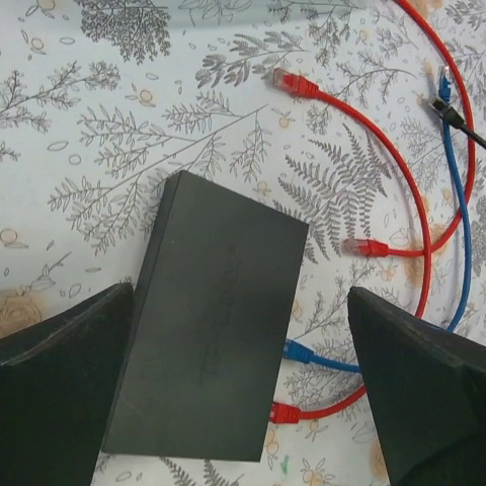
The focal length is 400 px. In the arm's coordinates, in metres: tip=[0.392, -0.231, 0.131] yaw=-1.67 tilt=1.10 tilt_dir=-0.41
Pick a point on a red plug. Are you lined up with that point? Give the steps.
Red plug: pixel (297, 85)
Spot straight below the gripper: (161, 296)
Error right in the image ≈ 0.104 m
Error up in the image ≈ 0.160 m
Image right, in the arm's axes = (cos(yaw), sin(yaw)) = (cos(-1.67), sin(-1.67)) = (-0.099, -0.995)
Image up, in the arm's axes = (-sin(yaw), cos(yaw)) = (0.995, -0.099)
Move = error right · image right + error up · image up = 0.104 · (-0.099, -0.995) + 0.160 · (0.995, -0.099) = (0.149, -0.119) m
Target = tip + move = (0.392, -0.231) + (0.149, -0.119) = (0.541, -0.350) m
Length of the move = √(0.149² + (-0.119)²) = 0.191 m
Lined up (within 0.02 m)? 0.191 ≥ 0.02, so no
